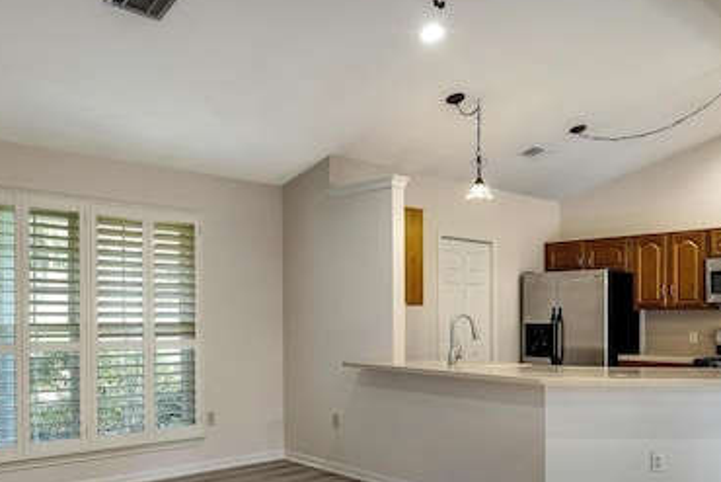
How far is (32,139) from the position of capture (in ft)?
15.2

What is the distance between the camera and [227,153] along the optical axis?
210 inches

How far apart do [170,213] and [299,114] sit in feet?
4.46

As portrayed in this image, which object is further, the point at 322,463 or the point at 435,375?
the point at 322,463

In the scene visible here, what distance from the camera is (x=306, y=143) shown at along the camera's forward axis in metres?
5.43

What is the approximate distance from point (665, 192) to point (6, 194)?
6.09 metres

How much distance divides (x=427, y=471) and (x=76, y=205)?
127 inches

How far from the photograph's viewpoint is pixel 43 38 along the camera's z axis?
3689 millimetres

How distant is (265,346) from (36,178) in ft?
7.73

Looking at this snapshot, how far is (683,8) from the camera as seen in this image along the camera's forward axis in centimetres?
458

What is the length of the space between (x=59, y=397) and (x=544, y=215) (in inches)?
215

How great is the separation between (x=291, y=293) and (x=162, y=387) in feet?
4.74

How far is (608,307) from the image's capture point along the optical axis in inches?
261

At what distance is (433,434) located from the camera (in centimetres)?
465

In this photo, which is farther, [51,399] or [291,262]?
[291,262]

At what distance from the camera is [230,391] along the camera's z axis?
18.5 feet

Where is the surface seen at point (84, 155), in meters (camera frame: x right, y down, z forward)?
(-2.06, -0.63, 4.95)

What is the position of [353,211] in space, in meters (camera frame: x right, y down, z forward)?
(-0.06, -0.23, 5.49)

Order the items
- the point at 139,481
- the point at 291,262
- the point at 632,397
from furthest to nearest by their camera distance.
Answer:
1. the point at 291,262
2. the point at 139,481
3. the point at 632,397

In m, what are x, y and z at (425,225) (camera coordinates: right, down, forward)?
(0.61, -0.13, 6.39)

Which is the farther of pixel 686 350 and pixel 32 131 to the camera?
pixel 686 350

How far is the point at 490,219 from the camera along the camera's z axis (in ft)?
23.1

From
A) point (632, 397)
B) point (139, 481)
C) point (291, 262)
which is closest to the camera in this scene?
point (632, 397)
